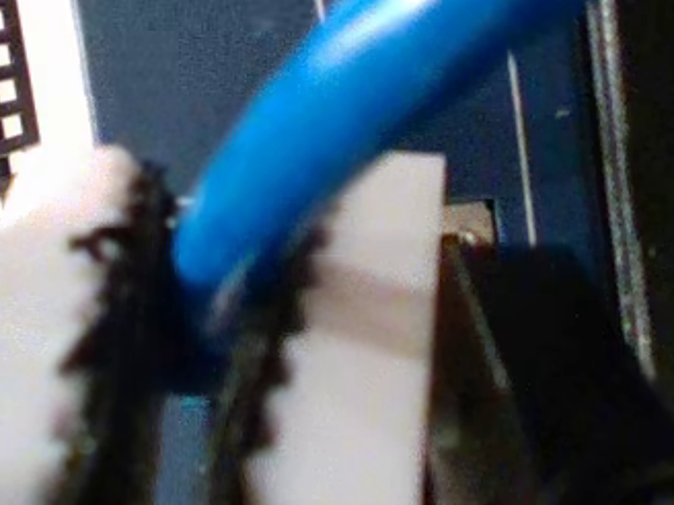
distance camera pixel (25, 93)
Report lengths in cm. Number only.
53.6

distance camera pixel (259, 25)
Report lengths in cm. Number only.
11.4

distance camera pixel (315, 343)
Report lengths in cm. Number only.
7.9

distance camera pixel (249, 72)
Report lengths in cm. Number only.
11.5

